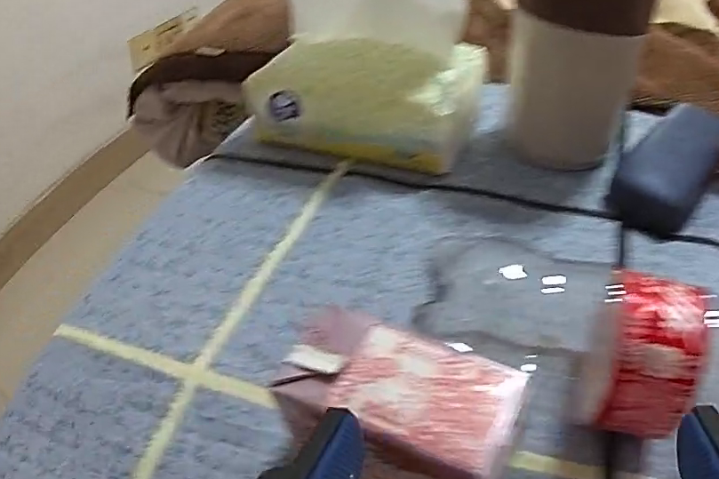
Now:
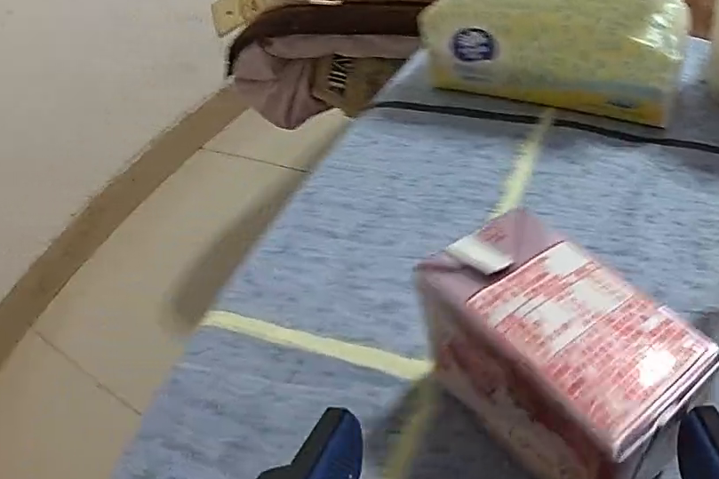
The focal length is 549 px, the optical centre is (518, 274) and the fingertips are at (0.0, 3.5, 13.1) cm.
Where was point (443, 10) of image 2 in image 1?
[263, 74]
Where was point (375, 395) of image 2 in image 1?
[151, 388]
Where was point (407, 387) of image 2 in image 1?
[173, 383]
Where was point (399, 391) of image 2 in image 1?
[167, 385]
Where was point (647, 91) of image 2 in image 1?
[421, 142]
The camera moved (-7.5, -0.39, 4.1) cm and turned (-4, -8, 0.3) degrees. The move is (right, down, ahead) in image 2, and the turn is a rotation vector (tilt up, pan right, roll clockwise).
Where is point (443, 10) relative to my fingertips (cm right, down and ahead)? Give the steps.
Match in image 1: (263, 74)
Lens distortion: too large to triangulate
Estimated depth ≈ 26.0 cm
Right of the camera ≈ -3.9 cm
Down from the camera ≈ -13.7 cm
From the fingertips = (right, down, depth) - fingertips = (-3.9, -13.7, 26.0) - (0.0, 3.5, 13.1) = (-3.9, -17.2, 12.9) cm
Would closing now pinch that exact spot? no
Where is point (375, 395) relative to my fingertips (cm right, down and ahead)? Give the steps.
Match in image 1: (151, 388)
Lens distortion: too large to triangulate
Estimated depth ≈ 16.2 cm
Right of the camera ≈ -4.4 cm
Down from the camera ≈ 3.7 cm
From the fingertips = (right, down, depth) - fingertips = (-4.4, 3.7, 16.2) - (0.0, 3.5, 13.1) = (-4.4, 0.2, 3.1) cm
Would closing now pinch that exact spot? no
